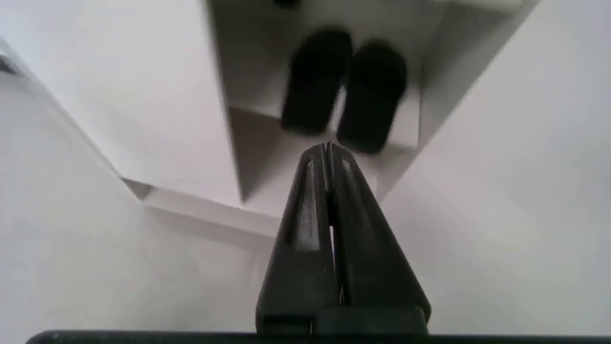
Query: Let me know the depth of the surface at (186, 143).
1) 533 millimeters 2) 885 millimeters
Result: 1)
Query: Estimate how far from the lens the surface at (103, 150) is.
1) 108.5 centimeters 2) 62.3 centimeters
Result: 2)
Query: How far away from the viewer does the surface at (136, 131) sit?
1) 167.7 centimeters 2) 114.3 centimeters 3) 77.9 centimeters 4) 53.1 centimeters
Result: 4)
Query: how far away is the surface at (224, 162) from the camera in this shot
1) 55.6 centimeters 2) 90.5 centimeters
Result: 1)
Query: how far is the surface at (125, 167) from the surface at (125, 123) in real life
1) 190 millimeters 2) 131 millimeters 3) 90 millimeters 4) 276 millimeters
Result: 1)
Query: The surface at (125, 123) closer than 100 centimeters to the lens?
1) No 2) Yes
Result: 2)
